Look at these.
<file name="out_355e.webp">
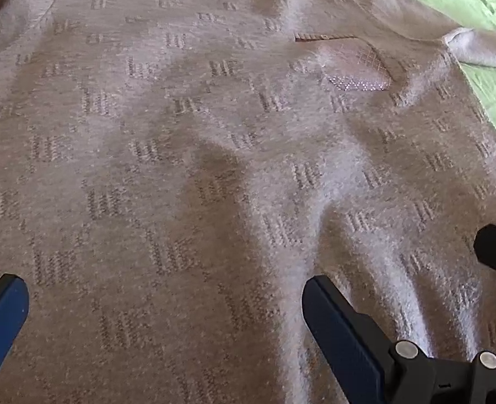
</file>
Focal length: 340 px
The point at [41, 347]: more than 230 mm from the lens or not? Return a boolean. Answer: false
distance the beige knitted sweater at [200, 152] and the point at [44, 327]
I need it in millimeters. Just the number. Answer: 139
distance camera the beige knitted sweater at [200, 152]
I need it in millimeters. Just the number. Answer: 211
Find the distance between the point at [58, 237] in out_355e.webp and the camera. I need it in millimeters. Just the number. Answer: 163
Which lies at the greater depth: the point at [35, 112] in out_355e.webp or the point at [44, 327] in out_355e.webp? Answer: point at [35, 112] in out_355e.webp
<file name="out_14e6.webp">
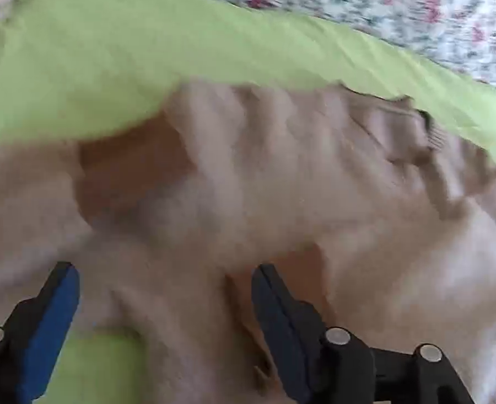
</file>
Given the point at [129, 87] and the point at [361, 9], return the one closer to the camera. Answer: point at [129, 87]
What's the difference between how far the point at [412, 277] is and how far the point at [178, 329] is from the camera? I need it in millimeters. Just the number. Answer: 57
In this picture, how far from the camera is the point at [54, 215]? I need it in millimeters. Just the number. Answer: 151
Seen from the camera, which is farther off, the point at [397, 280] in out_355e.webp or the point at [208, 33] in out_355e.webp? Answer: point at [208, 33] in out_355e.webp
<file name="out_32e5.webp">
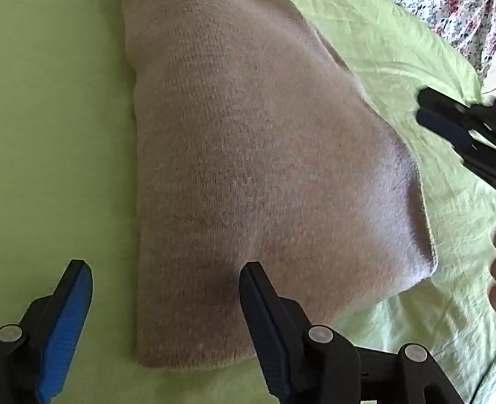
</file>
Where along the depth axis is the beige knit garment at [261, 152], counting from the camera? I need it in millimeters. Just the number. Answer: 142
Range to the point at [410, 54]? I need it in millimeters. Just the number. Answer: 546
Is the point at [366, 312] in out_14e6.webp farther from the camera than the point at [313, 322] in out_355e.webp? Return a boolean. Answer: true
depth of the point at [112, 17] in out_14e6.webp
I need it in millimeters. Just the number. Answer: 298
